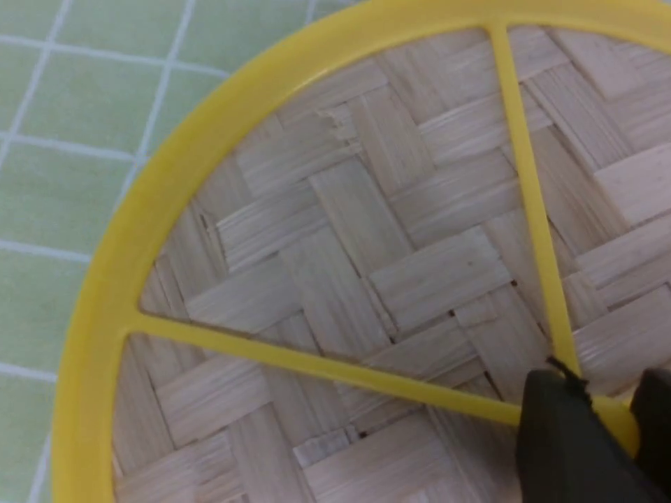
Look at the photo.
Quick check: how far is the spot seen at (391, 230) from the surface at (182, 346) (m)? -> 0.057 metres
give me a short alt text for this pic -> Close-up of a yellow-rimmed woven surface on green checked cloth
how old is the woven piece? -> Can't tell its age from a photo.
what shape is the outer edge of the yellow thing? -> Curved, like a circle
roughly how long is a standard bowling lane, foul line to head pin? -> About 18 m (60 ft)
